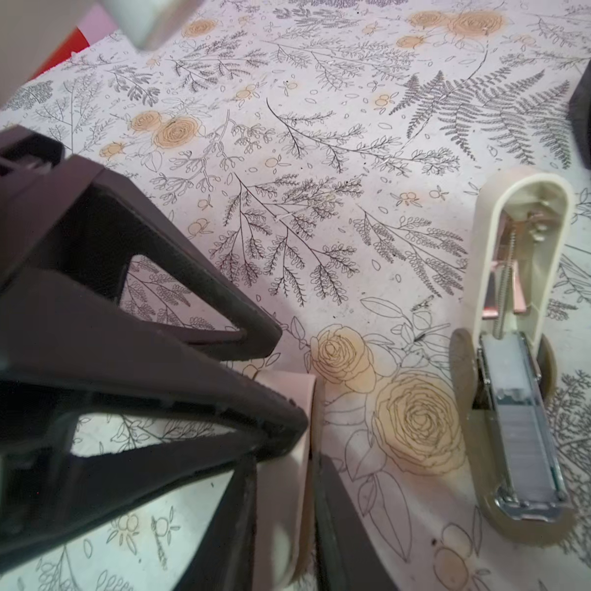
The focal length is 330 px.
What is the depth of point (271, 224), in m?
0.202
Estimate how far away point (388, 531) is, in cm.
11.7
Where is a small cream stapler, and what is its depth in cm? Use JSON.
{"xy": [503, 353], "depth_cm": 12.1}
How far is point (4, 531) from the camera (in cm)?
6.6
